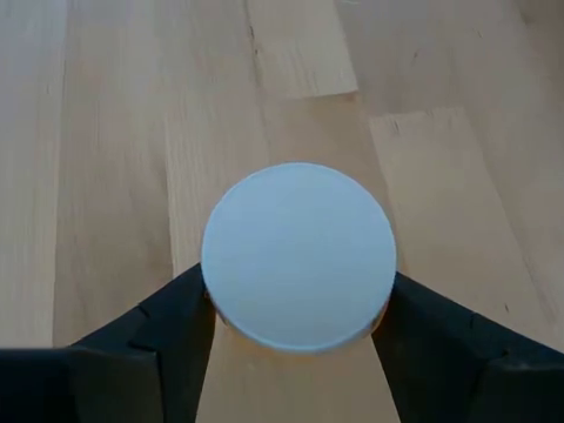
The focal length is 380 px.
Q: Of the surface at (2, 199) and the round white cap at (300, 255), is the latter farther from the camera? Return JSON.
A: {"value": false}
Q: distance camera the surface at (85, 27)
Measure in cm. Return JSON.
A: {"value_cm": 18.6}
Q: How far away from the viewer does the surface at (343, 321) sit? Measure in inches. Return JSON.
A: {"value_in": 3.3}
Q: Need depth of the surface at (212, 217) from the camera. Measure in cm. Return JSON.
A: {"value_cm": 9.2}
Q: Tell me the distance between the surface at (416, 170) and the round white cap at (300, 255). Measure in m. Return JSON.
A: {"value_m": 0.097}
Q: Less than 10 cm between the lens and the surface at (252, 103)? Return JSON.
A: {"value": false}
